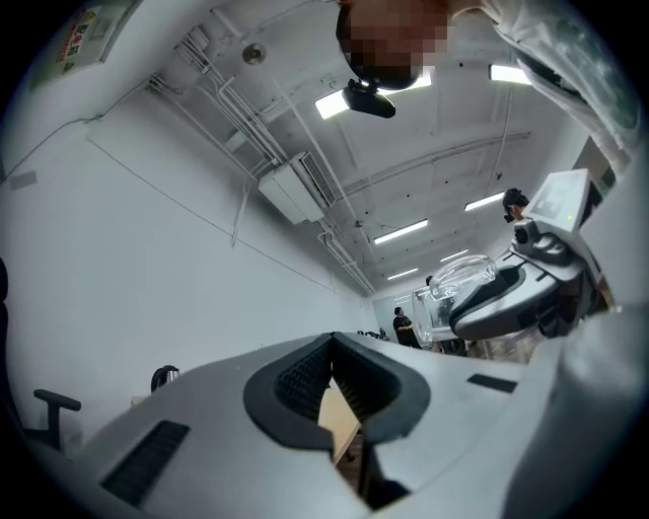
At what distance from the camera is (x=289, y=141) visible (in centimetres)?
177.1

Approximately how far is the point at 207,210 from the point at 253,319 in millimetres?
1113

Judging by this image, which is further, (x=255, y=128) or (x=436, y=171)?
(x=436, y=171)

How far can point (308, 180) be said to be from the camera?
1824 millimetres

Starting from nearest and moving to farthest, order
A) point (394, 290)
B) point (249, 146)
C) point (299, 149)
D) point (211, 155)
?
point (211, 155)
point (249, 146)
point (299, 149)
point (394, 290)

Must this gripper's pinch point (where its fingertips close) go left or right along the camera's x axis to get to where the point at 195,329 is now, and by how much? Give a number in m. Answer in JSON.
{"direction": "left", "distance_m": 0.892}

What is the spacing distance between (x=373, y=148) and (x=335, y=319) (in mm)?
3022

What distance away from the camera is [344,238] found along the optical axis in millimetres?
3698

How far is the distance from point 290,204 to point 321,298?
1.672m

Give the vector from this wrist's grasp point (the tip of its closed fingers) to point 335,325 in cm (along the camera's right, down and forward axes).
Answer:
(17.7, 119.4, 265.6)

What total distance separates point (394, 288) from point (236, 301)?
5694 mm

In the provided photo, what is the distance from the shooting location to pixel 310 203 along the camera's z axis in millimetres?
2065

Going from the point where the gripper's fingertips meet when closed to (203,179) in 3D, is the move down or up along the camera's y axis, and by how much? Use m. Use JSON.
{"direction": "up", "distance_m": 0.864}

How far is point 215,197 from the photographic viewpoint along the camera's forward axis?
4.275ft

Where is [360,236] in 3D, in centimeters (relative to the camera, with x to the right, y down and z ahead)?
(96.9, -65.4, 413.6)

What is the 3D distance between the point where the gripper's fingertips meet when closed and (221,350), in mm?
1274

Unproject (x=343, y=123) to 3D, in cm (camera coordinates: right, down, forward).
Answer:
(23.4, -179.9, 160.0)

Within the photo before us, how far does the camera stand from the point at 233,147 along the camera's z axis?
4.879 ft

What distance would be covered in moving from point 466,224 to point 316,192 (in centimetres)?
510.7

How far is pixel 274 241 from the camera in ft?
6.619

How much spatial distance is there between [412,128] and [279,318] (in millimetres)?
3109

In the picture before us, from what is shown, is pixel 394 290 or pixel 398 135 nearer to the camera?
pixel 398 135

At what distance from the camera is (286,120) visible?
1526 mm

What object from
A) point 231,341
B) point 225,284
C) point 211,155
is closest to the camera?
point 231,341

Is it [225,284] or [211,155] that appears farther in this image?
[211,155]

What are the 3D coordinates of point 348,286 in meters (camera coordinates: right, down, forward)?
(0.665, 0.757, 4.366)

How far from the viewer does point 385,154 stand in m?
2.003
